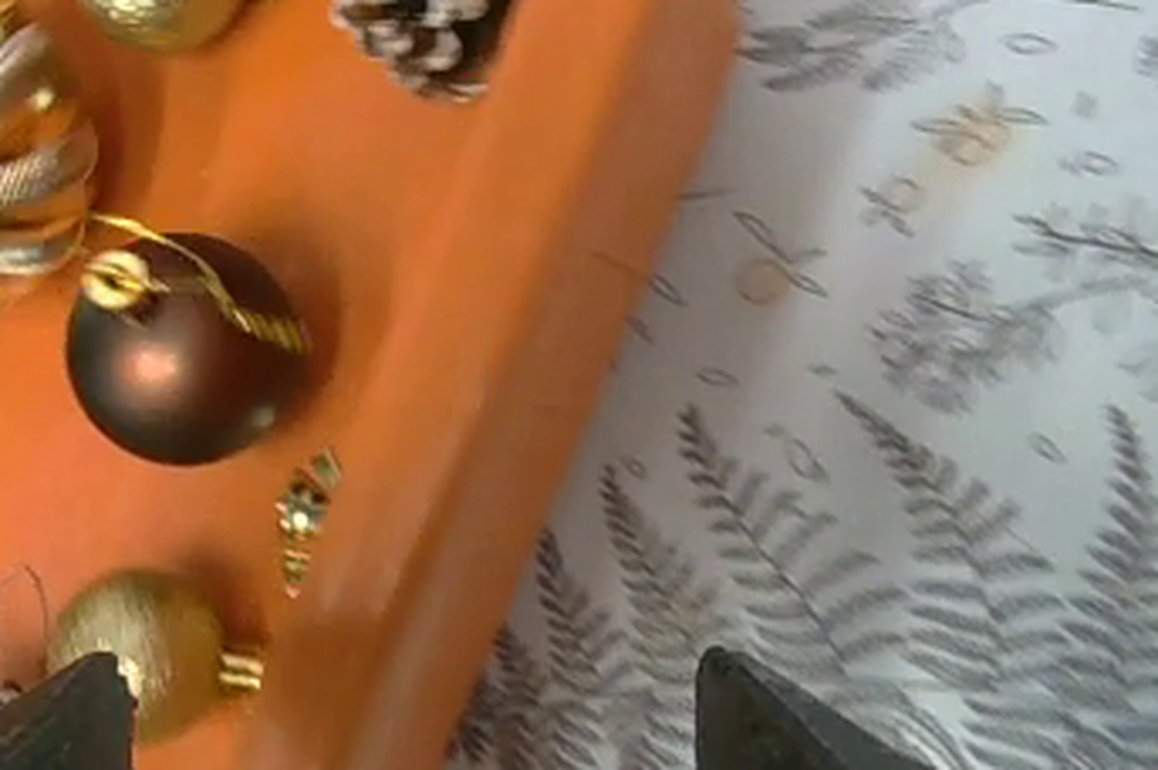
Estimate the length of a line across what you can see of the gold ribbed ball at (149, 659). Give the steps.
True size: about 3.6 cm
Opposite edges: (87, 585), (198, 717)
Size in pixels = sqrt((198 - 87)^2 + (717 - 585)^2) = 172 px
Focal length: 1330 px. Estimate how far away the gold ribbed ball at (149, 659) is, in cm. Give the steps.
Depth = focal length * true size / size in pixels = 1330 * 3.6 / 172 = 27.8 cm
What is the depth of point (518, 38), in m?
0.166
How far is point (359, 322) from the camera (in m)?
0.278
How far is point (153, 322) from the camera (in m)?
0.257
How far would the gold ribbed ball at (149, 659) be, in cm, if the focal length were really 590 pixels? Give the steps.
Depth = focal length * true size / size in pixels = 590 * 3.6 / 172 = 12.3 cm
